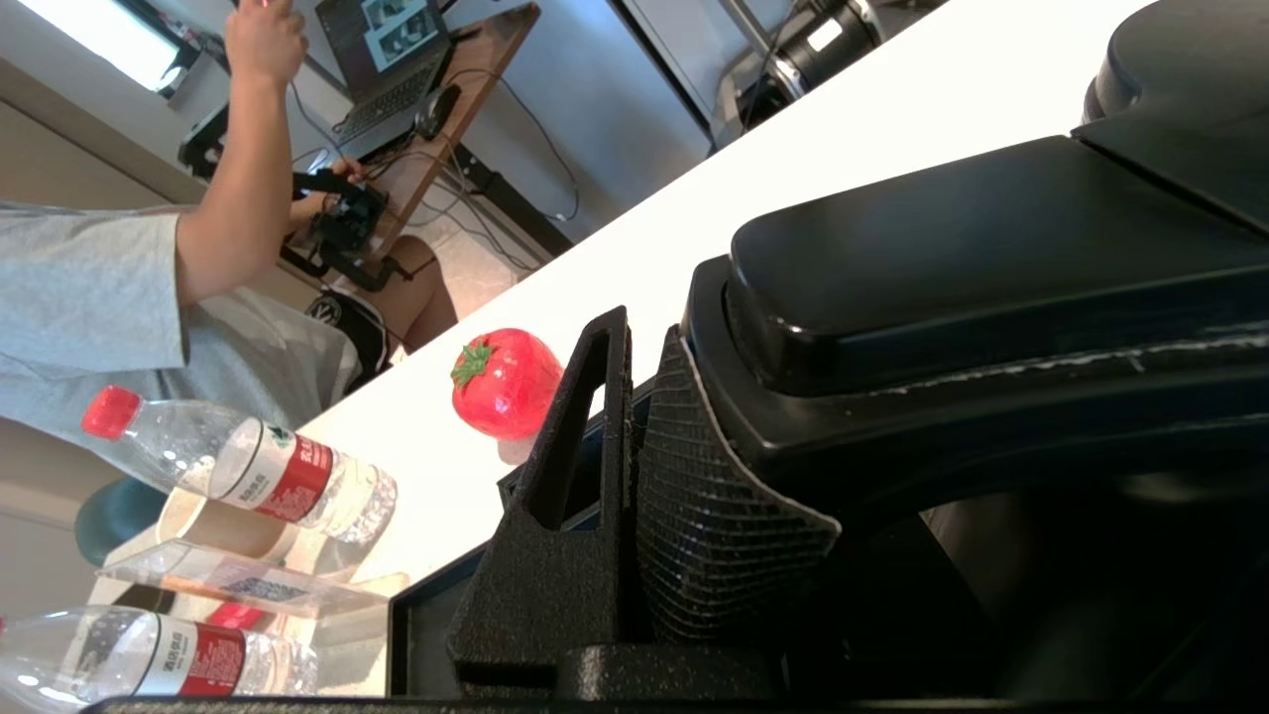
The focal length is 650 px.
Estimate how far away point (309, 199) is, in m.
1.065
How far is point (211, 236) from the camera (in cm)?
73.6
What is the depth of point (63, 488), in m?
1.714
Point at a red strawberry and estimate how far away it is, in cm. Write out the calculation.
Position in the image: (507, 381)
Endpoints: (482, 431), (525, 332)
Apparent span = sqrt((525 - 482)**2 + (431 - 332)**2) = 108 px
Real span ~ 7.4 cm
Depth = focal length * real span / apparent span = 650 * 7.4 / 108 = 44.5 cm
